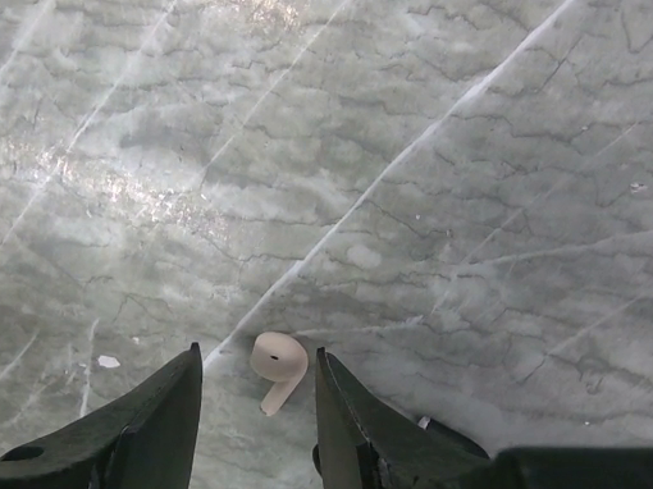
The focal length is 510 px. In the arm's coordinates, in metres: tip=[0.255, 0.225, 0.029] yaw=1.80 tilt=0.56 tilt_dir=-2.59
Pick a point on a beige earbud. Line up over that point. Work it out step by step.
Beige earbud: pixel (278, 356)
Going straight down, the gripper lands at: (268, 340)
Error right in the picture ≈ 0.004 m
Error up in the picture ≈ -0.005 m
Picture right, in the arm's axes = (cos(yaw), sin(yaw)) = (cos(1.80), sin(1.80)) = (-0.227, 0.974)
Picture up, in the arm's axes = (-sin(yaw), cos(yaw)) = (-0.974, -0.227)
Move = error right × picture right + error up × picture up = 0.004 × (-0.227, 0.974) + (-0.005) × (-0.974, -0.227) = (0.004, 0.005) m
New position = tip + move = (0.255, 0.225) + (0.004, 0.005) = (0.259, 0.230) m
Distance to move = √(0.004² + 0.005²) = 0.006 m
Lined up before moving (within 0.02 m)? 0.006 < 0.02, so yes
